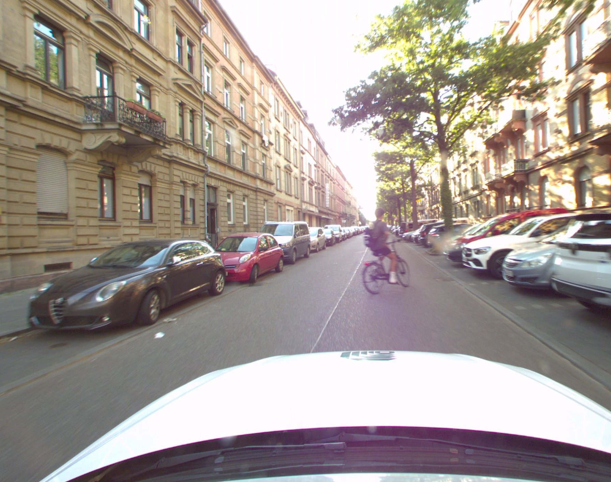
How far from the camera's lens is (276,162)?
31668 mm

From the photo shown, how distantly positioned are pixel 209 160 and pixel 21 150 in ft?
33.1

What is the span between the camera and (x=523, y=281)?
6.06 m

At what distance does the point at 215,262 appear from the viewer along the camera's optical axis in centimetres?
859

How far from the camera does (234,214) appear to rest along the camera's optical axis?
2287 centimetres

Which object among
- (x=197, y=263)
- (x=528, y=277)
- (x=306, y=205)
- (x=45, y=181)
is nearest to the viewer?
(x=528, y=277)

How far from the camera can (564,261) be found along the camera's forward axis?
436 centimetres

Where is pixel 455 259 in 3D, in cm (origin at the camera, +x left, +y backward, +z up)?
(-526, -1083, -64)

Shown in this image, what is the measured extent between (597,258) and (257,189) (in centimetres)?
2397

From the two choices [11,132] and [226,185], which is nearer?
[11,132]

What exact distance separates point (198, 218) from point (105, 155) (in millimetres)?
5991

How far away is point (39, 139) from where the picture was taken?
10.6 meters

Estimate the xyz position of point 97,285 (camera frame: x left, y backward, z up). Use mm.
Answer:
(3126, -5809, -662)

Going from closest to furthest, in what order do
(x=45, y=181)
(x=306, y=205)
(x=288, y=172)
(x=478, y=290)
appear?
(x=478, y=290) → (x=45, y=181) → (x=288, y=172) → (x=306, y=205)

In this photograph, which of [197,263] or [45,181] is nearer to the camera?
[197,263]

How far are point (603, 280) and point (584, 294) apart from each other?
343 millimetres

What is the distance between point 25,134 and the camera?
33.7 feet

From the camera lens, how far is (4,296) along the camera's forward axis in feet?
30.0

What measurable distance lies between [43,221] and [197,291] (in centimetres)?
558

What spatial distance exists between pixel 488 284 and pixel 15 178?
12390 mm

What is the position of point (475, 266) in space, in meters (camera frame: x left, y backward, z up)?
(-4.64, -8.38, -0.70)

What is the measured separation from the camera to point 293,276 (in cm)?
1117

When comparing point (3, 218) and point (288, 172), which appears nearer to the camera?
point (3, 218)
